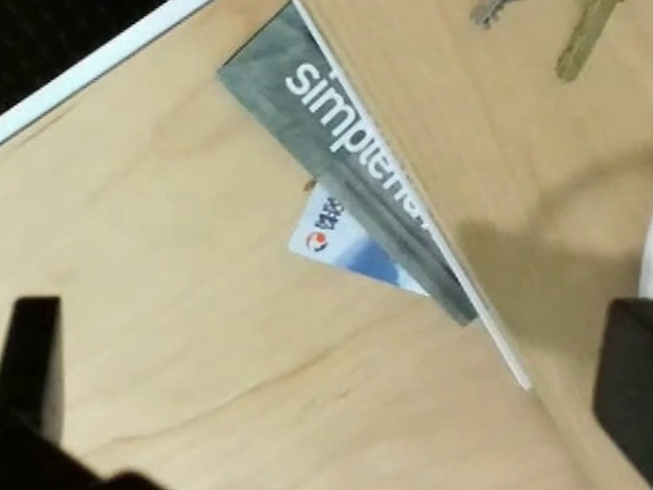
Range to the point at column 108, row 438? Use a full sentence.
The distance from the camera to the point at column 108, row 438 is 41.6 centimeters.
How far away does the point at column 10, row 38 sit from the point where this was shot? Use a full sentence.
Along the camera's viewing axis, the point at column 10, row 38 is 100.4 centimeters out.
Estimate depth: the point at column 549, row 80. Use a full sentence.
Along the camera's viewing axis, the point at column 549, row 80 is 35.2 centimeters out.
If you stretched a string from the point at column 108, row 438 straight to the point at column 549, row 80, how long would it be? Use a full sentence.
Going straight from the point at column 108, row 438 to the point at column 549, row 80 covers 22.6 centimeters.
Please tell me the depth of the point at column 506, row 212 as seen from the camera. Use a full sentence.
The camera sees the point at column 506, row 212 at a depth of 37.0 centimeters.
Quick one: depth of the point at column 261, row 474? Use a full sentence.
The distance from the camera to the point at column 261, row 474 is 44.2 centimeters.
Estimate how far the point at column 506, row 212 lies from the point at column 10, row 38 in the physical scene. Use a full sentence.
Going straight from the point at column 10, row 38 to the point at column 506, row 212 covers 77.5 centimeters.
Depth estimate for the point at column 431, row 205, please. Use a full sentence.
From the look of it, the point at column 431, row 205 is 36.4 centimeters from the camera.
